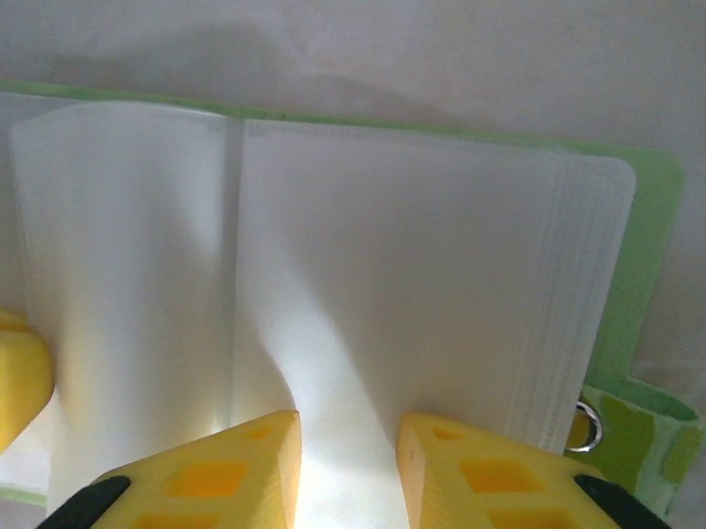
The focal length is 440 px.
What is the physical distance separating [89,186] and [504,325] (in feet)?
0.288

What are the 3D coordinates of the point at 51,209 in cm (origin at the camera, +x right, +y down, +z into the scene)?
(-6.6, -1.3, 9.4)

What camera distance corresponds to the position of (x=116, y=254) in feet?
0.298

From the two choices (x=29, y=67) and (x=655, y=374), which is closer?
(x=655, y=374)

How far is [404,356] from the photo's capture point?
0.288 feet

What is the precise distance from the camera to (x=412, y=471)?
8.2cm

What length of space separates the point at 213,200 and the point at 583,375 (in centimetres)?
7.9

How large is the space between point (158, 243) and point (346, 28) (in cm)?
5.7

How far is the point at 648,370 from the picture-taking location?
0.078 m

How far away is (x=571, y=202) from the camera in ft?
0.245

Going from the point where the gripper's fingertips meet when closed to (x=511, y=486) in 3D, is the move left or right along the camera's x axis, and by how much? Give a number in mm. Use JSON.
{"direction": "right", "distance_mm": 25}

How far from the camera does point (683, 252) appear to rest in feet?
0.240

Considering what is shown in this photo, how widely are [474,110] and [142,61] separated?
74 mm

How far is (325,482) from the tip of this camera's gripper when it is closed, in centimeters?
1.6

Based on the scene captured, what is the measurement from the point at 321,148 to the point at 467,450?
2.35 inches

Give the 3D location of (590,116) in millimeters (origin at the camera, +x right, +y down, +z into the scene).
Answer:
(41, -26, 73)

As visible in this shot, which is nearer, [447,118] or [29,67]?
[447,118]

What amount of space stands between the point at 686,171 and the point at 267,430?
0.278 feet

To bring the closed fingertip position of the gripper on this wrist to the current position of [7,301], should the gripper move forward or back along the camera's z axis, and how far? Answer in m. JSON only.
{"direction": "forward", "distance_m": 0.018}

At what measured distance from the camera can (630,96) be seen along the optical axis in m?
0.071

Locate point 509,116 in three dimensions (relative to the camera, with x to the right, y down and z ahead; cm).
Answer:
(2.8, -2.7, 7.7)

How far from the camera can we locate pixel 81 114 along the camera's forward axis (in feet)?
0.284

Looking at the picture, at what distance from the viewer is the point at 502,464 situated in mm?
70

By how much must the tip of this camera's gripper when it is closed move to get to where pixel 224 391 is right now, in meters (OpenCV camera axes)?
(-0.030, -0.007, 0.007)
